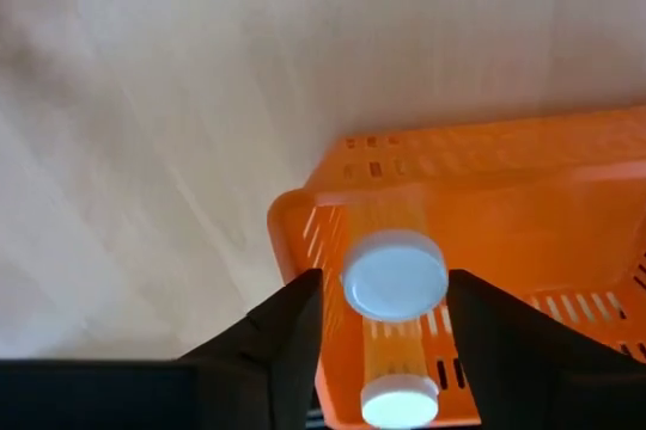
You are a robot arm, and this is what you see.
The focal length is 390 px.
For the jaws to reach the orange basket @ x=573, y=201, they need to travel three inches to the right, zero inches up and two inches forward.
